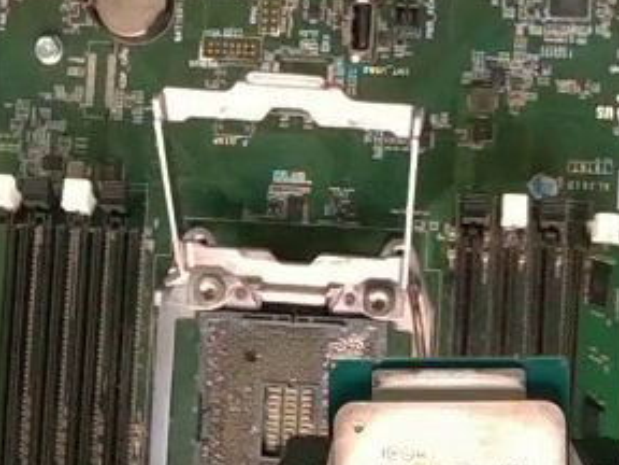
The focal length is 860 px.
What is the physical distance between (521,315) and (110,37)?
0.454 ft

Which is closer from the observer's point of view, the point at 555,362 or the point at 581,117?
the point at 555,362

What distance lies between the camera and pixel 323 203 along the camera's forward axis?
24.0 cm

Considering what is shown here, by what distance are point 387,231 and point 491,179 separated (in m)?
0.03

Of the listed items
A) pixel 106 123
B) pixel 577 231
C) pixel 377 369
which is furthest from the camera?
pixel 106 123

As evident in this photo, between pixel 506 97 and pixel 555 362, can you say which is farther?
pixel 506 97

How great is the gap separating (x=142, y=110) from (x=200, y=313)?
5.9cm

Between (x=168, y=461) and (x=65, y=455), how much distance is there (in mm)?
28

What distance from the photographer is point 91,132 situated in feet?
0.81

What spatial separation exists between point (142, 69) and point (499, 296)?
0.387 feet

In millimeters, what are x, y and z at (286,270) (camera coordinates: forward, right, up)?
(233, -6, -10)

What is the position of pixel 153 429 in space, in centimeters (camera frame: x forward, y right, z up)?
(24.7, -4.2, -5.3)

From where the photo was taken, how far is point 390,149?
9.33 inches

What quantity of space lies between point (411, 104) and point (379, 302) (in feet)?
0.18

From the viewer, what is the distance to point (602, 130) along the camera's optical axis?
0.23 metres

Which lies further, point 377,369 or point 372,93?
point 372,93

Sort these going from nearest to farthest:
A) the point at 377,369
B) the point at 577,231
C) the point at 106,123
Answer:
the point at 377,369
the point at 577,231
the point at 106,123

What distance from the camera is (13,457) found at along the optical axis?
0.25m

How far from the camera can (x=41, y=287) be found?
247mm

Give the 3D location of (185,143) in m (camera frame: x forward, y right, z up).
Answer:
(0.243, -0.034, 0.025)

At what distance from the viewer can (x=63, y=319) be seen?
24.8 cm

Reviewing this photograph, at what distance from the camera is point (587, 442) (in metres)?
0.15

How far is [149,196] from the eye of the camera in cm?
24.5
